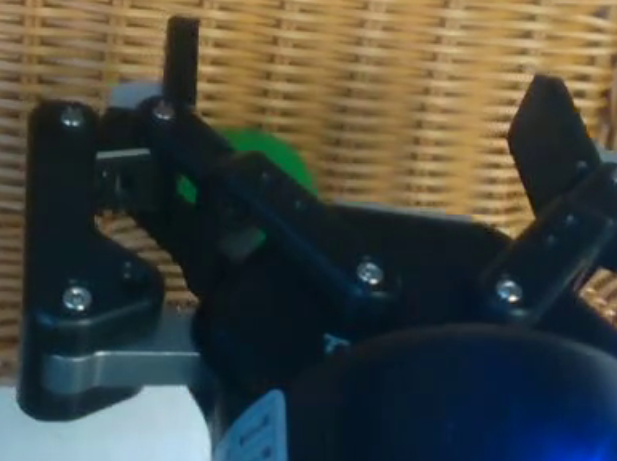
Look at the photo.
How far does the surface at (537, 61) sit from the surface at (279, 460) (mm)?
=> 231 mm
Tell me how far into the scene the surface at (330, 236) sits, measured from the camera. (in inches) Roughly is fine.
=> 6 in
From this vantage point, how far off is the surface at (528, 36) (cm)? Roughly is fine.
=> 32 cm
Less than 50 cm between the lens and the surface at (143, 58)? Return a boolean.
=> true
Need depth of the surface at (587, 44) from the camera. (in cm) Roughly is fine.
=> 32 cm
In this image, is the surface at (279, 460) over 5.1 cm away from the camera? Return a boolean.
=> true
